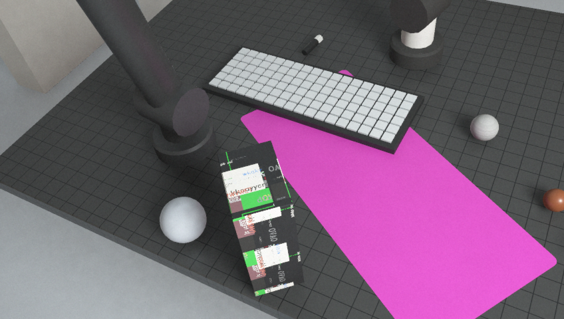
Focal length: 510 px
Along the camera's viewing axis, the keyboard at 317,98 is 85 centimetres out.
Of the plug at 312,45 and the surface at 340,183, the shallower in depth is the surface at 340,183.
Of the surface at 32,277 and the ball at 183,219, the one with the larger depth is the surface at 32,277.
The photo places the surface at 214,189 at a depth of 76 centimetres.
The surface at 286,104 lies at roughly 85 centimetres from the camera.
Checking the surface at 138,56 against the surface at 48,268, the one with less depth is the surface at 138,56.
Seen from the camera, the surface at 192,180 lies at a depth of 78 centimetres.
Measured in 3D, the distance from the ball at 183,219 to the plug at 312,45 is 45 centimetres.
